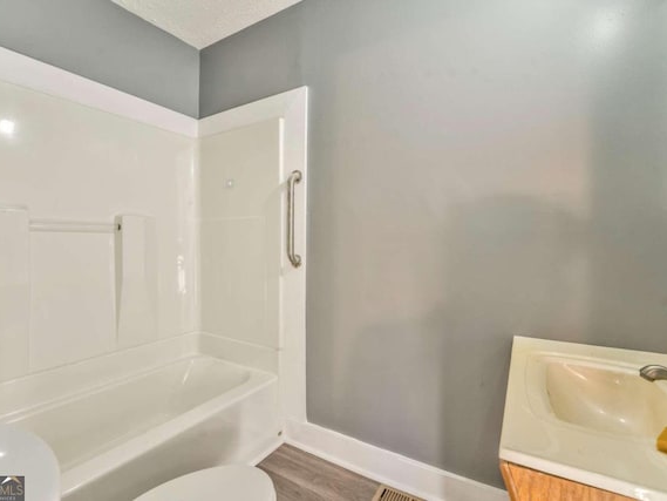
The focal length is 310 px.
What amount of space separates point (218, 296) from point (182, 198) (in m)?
0.72

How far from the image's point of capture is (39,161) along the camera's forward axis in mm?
1457

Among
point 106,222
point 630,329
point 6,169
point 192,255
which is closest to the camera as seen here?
point 630,329

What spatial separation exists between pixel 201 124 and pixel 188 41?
1.86 ft

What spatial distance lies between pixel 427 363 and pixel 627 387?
26.2 inches

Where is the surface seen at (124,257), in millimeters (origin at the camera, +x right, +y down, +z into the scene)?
(-1212, 40, 1753)

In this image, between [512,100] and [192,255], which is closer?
[512,100]

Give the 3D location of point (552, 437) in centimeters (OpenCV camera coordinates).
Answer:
(44, 37, 63)

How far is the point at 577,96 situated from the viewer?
1.16 m

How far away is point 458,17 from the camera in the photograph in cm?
136

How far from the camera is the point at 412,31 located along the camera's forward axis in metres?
1.46

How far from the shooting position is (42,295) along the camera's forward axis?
4.83ft

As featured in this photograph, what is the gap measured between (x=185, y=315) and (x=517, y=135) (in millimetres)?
2164

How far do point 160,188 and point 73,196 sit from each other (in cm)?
48

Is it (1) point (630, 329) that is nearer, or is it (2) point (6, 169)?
(1) point (630, 329)

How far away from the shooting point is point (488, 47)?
131cm

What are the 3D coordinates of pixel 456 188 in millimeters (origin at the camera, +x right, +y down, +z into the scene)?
(538, -273, 1371)

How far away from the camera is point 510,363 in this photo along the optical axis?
1.16 m

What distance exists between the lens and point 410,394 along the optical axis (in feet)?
4.83

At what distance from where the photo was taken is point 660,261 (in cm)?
106

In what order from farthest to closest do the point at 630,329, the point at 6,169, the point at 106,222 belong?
1. the point at 106,222
2. the point at 6,169
3. the point at 630,329

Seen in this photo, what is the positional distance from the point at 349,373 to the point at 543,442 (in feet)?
3.61

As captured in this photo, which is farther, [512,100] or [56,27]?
[56,27]
